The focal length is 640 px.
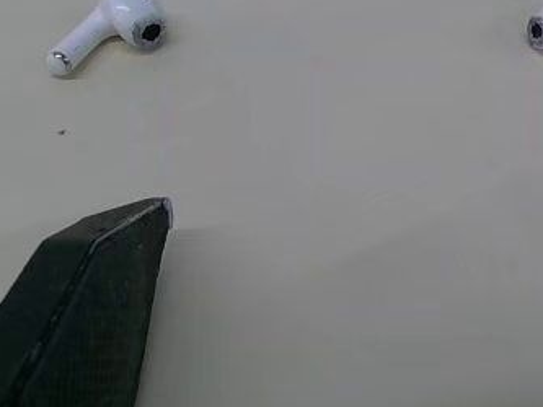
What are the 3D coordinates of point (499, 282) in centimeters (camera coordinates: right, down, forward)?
(4.0, 1.4, 11.0)

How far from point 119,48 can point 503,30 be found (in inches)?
4.20

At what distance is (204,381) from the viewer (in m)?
0.097

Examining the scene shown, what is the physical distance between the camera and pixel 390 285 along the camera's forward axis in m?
0.110

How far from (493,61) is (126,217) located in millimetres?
118

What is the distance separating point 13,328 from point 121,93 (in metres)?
0.088

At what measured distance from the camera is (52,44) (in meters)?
0.158

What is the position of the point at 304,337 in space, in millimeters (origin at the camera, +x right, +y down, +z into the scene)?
(5, 21, 103)

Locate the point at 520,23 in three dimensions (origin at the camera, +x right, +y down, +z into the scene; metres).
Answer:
(0.074, -0.053, 0.179)

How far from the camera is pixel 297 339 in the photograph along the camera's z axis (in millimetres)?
103

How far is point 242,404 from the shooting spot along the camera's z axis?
95 millimetres

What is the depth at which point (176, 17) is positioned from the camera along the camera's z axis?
6.58 inches

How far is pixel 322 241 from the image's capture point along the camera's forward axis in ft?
0.382

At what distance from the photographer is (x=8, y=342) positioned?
0.065 metres

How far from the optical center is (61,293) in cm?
6.9
